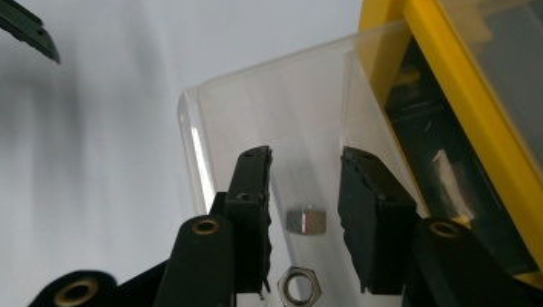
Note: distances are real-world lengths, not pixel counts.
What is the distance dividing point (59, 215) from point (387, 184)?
24.7cm

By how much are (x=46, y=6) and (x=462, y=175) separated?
0.39 m

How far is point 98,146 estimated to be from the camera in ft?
0.85

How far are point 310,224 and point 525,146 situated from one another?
0.13m

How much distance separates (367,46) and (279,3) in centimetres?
17.2

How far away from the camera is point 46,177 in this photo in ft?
0.83

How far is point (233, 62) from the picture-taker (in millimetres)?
275

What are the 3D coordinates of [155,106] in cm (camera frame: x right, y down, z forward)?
(-9.3, -3.8, 26.7)

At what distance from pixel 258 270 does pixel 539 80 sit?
0.10 m

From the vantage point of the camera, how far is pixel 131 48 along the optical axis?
292 millimetres

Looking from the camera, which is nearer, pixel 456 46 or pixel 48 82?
pixel 456 46

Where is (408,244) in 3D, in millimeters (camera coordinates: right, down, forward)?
(30, 20, 73)

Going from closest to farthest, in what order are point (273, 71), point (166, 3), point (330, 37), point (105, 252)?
point (273, 71) → point (105, 252) → point (330, 37) → point (166, 3)

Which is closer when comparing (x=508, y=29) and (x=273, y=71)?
(x=508, y=29)

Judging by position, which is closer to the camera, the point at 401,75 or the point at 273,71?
the point at 273,71

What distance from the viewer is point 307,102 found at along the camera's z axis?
17.7 centimetres

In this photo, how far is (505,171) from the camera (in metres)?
0.10

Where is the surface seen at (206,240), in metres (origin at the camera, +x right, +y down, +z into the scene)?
(-0.012, 0.017, 0.064)

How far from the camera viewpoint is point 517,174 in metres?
0.10

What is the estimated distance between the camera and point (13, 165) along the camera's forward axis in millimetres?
262

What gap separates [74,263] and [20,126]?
0.427 ft

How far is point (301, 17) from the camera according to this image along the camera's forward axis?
0.28 meters

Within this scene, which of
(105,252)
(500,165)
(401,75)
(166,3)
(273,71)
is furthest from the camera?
(166,3)
